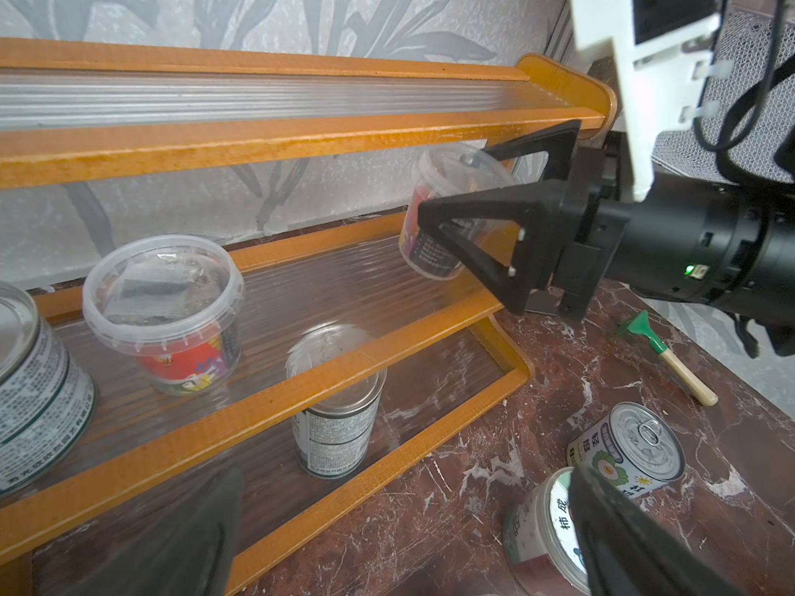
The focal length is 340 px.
How far off are the gripper fingertips from the silver tin at pixel x=12, y=396? Round it. Reply in plain English.
The straight-line distance between the gripper tips and the silver tin at pixel x=12, y=396 is 7 inches.
